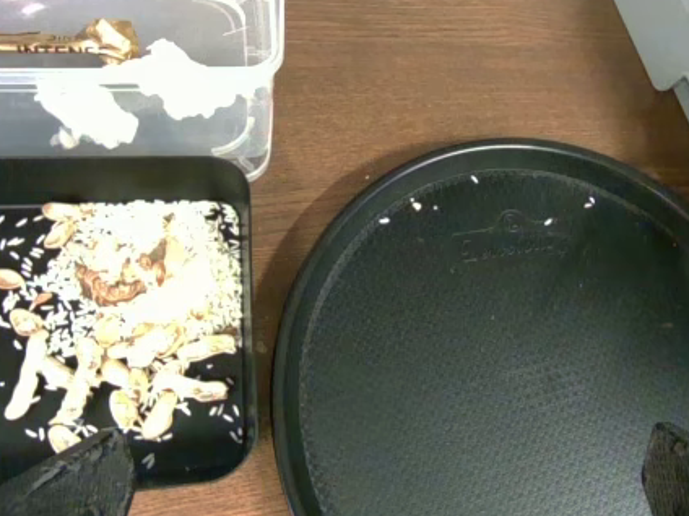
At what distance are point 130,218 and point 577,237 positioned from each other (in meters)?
0.31

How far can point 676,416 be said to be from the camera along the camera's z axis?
338 mm

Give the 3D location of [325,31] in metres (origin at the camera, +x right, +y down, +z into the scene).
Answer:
(-0.014, -0.187, 0.441)

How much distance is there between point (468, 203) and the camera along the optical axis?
38.4cm

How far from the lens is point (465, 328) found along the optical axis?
0.35m

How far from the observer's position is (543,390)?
33.7cm

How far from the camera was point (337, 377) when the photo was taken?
0.33 meters

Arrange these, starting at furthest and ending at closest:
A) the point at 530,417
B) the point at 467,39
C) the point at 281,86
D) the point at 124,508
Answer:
1. the point at 467,39
2. the point at 281,86
3. the point at 530,417
4. the point at 124,508

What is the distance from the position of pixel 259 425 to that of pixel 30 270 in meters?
0.17

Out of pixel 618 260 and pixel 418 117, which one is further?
pixel 418 117

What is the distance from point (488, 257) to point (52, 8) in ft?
1.22

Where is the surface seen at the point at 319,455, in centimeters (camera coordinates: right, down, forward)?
(-1.4, 11.6, 31.0)

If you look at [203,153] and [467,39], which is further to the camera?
[467,39]

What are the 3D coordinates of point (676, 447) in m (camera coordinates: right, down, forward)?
(0.054, 0.031, 0.080)

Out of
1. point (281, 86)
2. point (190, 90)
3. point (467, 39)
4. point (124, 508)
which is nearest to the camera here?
point (124, 508)

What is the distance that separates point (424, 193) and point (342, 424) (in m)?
0.17

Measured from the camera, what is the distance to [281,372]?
31.1 cm

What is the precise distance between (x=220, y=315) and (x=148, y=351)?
4.5 cm

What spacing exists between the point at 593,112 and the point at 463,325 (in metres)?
0.23

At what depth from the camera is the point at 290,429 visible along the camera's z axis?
0.30 meters

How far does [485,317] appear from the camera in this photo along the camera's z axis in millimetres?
352

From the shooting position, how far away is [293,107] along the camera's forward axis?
0.41 m

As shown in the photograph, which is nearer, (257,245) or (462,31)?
(257,245)
